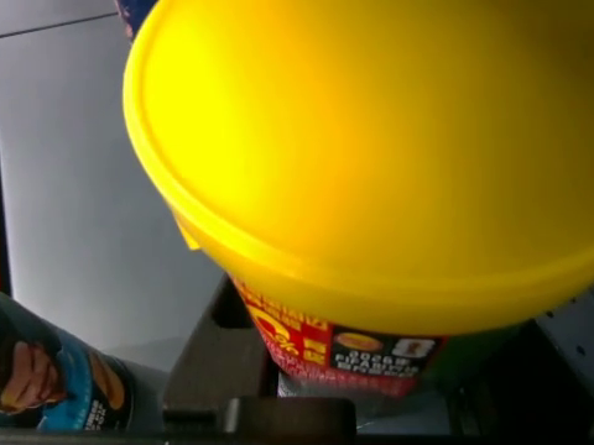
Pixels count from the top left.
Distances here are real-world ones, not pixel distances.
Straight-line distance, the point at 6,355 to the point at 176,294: 123 millimeters.
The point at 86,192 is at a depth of 296 millimeters.
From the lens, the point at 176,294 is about 249 millimeters away.
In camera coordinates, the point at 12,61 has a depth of 385 millimeters.
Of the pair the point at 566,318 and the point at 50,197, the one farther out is the point at 50,197.
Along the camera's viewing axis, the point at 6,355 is 127 millimeters out.
